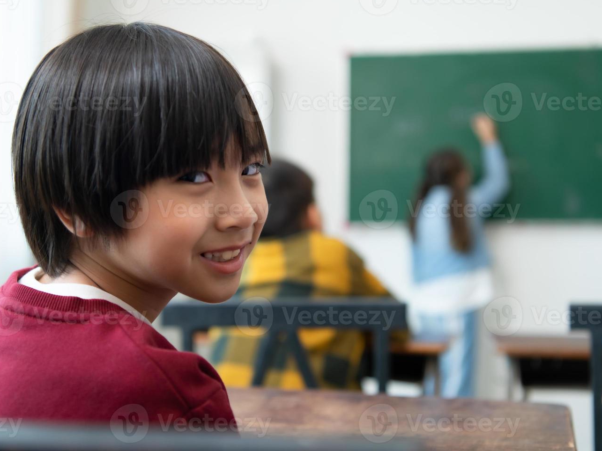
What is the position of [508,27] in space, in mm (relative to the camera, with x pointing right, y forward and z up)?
(1286, 4249, 1232)

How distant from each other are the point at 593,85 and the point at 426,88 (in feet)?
3.28

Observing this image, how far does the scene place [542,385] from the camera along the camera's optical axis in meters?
2.91

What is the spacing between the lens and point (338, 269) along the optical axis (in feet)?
7.14

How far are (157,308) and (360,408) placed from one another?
0.46 m

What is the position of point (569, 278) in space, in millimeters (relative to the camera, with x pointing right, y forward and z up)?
(1639, 4190, -322)

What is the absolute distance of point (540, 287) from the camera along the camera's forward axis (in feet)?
13.8

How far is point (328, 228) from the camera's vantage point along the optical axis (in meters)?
4.40

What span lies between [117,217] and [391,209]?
12.5 ft

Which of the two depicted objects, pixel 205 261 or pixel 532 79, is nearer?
pixel 205 261

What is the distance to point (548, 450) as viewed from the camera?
84 centimetres

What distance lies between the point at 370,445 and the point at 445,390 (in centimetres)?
403

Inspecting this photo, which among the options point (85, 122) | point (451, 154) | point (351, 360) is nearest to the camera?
point (85, 122)

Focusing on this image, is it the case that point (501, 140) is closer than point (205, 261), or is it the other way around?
point (205, 261)

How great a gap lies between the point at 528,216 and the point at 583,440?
52.6 inches

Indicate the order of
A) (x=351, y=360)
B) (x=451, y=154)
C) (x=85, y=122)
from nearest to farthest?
(x=85, y=122)
(x=351, y=360)
(x=451, y=154)

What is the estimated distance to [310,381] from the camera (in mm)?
1406

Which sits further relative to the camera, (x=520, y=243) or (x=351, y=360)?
(x=520, y=243)

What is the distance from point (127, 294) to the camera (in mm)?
715

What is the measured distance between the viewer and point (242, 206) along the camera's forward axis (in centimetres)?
68

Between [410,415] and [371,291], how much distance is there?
4.14 feet

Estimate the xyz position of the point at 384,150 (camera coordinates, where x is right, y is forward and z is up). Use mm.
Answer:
(535, 4375, 480)

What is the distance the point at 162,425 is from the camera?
57 centimetres
